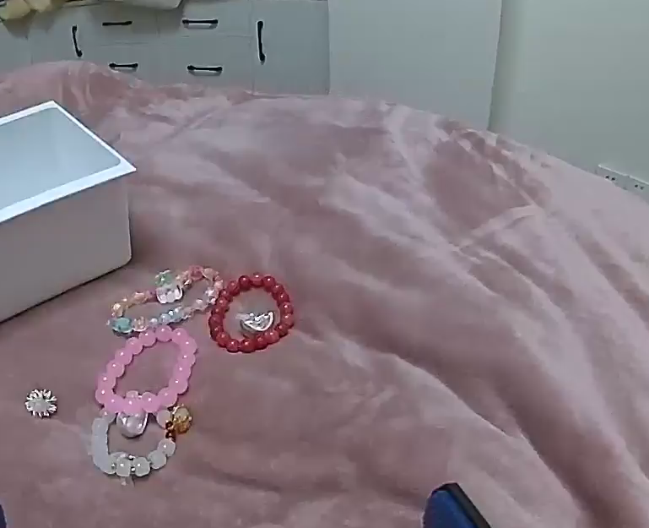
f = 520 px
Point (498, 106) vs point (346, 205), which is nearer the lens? Point (346, 205)
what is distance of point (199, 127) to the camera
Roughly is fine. 607mm
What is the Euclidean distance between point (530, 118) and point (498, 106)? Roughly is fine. 82mm
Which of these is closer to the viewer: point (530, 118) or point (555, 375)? Point (555, 375)
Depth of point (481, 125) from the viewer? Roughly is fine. 1131mm
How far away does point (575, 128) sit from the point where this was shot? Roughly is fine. 1101mm
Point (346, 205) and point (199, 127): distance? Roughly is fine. 264mm
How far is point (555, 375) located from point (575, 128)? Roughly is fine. 993mm
